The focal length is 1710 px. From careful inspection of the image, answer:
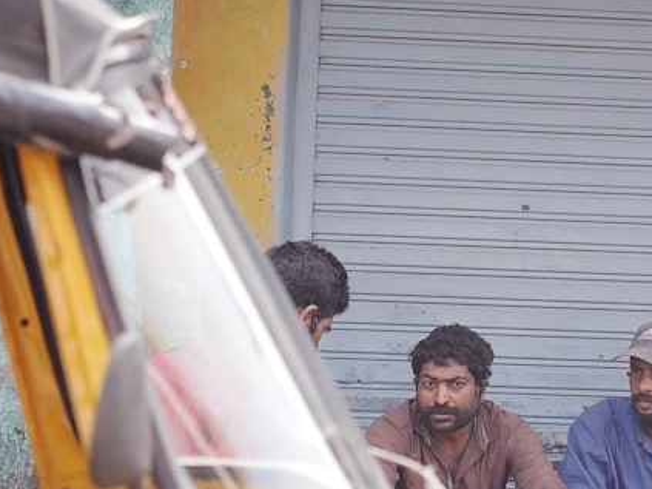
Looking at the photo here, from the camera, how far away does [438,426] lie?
213 inches

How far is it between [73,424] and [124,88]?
0.58 m

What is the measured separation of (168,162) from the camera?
2.38 m

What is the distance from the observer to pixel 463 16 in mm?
6287

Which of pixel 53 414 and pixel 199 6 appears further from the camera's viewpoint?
pixel 199 6

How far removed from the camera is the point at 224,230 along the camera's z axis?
2434 mm

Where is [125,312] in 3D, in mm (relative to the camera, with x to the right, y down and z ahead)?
(-270, 92, 2338)

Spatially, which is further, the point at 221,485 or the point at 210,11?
the point at 210,11

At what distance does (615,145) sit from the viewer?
6.29 metres

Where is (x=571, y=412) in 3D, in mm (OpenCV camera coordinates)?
(899, 617, 6240)

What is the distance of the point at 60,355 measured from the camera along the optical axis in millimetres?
2501

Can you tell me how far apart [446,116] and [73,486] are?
147 inches

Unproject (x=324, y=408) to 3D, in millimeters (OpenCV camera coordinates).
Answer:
(-2, 231, 2428)

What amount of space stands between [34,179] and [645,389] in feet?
11.7

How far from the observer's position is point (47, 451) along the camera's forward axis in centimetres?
275

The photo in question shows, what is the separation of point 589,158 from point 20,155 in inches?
164

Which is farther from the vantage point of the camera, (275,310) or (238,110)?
(238,110)

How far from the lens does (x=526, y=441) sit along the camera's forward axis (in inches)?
218

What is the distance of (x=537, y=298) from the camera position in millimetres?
6274

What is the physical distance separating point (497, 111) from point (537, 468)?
146 centimetres

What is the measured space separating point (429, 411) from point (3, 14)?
132 inches
